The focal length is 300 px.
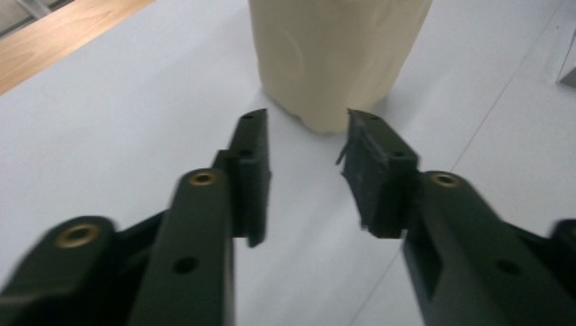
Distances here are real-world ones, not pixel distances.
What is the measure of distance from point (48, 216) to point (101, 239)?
0.168 metres

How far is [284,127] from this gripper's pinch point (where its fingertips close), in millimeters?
108

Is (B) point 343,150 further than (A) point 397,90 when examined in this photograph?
No

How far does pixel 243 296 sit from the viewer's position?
0.536 ft

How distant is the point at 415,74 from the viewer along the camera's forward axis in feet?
0.772

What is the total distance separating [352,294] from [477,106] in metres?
0.167

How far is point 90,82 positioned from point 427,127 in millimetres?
264

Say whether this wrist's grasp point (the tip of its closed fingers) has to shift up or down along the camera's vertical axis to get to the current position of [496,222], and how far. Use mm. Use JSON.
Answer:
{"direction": "down", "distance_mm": 18}

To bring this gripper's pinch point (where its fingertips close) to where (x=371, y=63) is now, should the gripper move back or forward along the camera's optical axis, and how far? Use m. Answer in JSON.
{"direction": "forward", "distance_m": 0.042}

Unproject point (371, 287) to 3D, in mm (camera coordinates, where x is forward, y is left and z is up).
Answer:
(164, -47, -69)

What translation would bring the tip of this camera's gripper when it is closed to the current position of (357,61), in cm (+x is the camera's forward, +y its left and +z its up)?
(3.5, -2.9, 4.4)

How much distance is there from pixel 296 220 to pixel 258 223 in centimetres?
9.3

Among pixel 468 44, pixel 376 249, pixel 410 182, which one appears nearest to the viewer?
pixel 410 182

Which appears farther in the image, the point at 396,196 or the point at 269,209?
the point at 269,209

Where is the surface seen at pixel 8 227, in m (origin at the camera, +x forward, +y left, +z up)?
(0.182, 0.174, -0.040)

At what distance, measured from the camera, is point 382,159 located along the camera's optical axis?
0.086 metres

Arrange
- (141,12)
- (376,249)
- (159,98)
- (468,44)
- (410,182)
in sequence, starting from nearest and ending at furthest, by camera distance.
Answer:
(410,182), (376,249), (159,98), (468,44), (141,12)

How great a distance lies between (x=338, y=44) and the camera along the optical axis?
133 millimetres

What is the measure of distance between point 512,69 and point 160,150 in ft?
0.923

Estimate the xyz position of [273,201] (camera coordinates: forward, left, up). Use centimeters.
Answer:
(18.8, 0.9, -2.5)

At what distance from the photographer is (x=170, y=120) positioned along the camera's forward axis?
218 mm

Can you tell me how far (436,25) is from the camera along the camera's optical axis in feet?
0.861

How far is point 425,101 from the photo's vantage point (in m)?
0.223

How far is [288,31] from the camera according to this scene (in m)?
0.147

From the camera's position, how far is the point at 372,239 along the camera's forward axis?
0.576 ft

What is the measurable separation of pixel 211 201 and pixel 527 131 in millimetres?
237

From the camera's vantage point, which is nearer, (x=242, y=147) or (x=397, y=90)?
(x=242, y=147)
